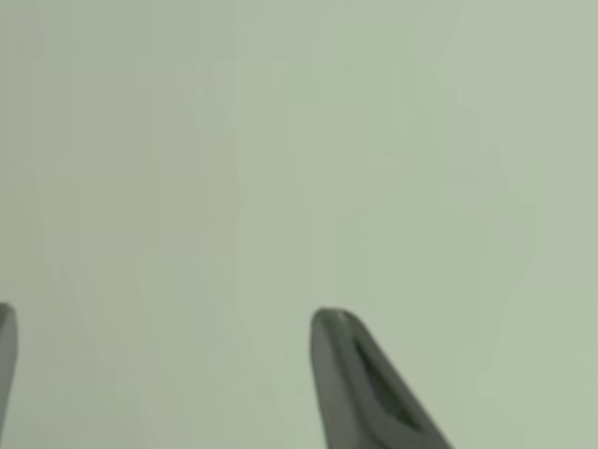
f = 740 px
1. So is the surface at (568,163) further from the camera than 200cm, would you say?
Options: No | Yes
No
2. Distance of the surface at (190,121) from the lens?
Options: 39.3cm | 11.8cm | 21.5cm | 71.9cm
71.9cm
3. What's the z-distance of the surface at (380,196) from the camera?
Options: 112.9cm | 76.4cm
76.4cm
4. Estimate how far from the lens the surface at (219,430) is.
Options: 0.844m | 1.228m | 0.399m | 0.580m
0.844m
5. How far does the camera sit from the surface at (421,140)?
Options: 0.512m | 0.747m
0.747m
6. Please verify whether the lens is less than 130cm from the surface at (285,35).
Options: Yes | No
Yes
